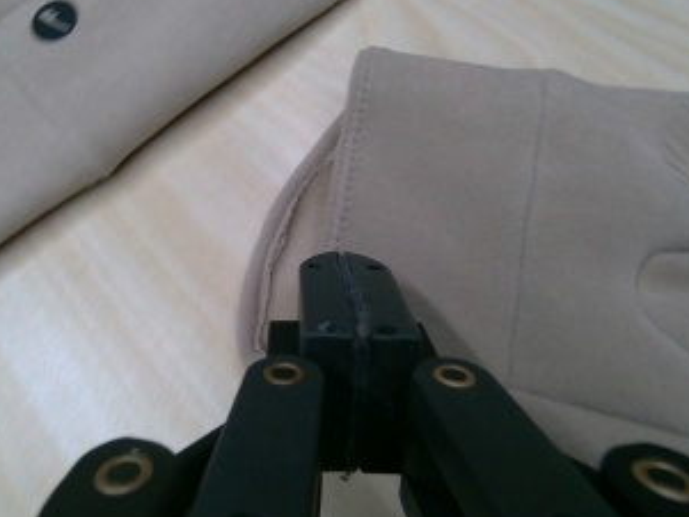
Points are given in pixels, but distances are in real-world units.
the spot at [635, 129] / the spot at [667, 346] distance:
0.050 metres
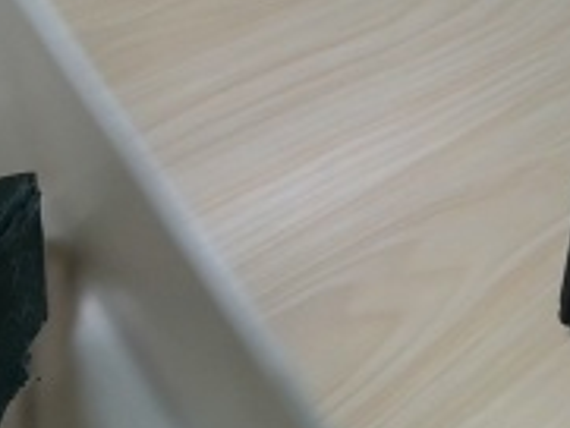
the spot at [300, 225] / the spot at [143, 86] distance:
0.103 metres
